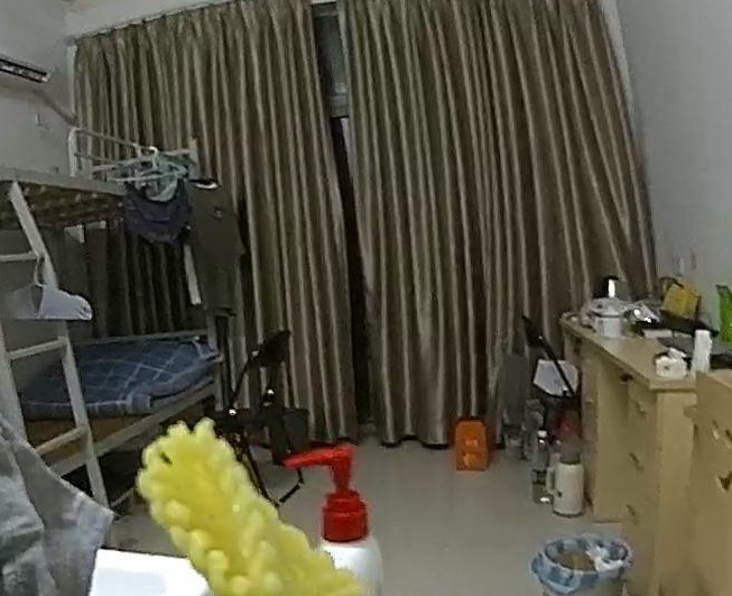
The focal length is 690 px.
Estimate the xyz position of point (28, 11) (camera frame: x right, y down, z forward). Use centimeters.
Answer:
(-199.4, -192.7, 372.1)

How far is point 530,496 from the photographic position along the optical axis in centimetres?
294.2

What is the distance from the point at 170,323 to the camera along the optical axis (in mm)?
4097

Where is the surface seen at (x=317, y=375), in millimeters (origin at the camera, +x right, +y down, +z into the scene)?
(-280, 450, 3987)

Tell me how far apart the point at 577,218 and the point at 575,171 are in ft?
0.874

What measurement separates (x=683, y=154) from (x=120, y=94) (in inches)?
128.13

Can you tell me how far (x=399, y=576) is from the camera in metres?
2.219

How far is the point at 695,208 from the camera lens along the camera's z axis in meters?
2.858

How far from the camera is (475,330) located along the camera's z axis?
387.1cm

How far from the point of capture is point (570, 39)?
367.4 cm

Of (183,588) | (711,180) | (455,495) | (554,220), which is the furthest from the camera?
(554,220)

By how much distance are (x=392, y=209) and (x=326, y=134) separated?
0.592 metres

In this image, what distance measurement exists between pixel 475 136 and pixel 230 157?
56.03 inches

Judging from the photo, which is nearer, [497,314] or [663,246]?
[663,246]

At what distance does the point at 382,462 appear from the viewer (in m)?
3.575

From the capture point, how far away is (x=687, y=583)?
4.444 feet

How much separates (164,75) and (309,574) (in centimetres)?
434.5

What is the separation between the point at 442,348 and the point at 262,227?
4.073ft

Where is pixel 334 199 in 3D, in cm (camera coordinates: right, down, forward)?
(-17.0, -57.2, 395.4)

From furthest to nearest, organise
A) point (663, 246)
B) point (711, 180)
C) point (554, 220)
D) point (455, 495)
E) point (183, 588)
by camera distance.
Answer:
point (554, 220), point (663, 246), point (455, 495), point (711, 180), point (183, 588)

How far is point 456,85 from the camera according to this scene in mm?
3800

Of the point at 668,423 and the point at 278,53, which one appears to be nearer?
the point at 668,423

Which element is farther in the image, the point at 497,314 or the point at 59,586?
the point at 497,314
